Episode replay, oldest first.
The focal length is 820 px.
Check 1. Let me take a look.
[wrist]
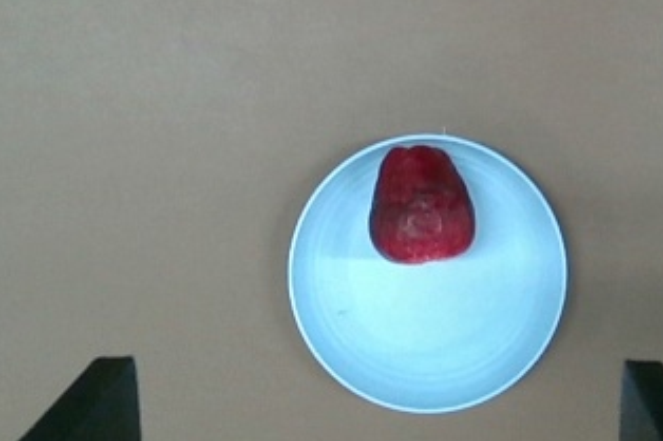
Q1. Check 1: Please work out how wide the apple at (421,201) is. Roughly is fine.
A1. 0.06 m.

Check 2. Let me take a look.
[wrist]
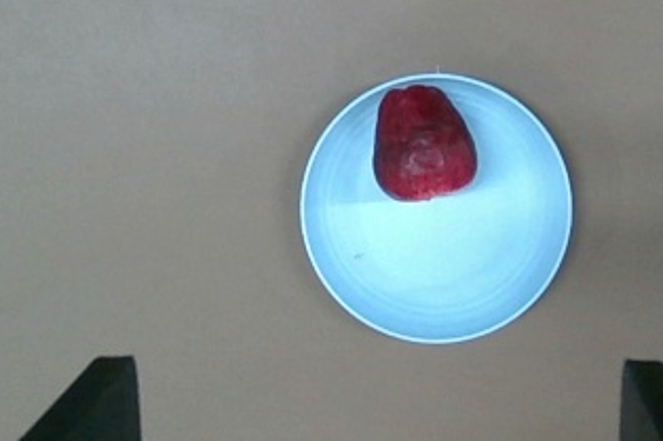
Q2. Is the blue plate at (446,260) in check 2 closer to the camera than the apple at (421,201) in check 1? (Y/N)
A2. N.

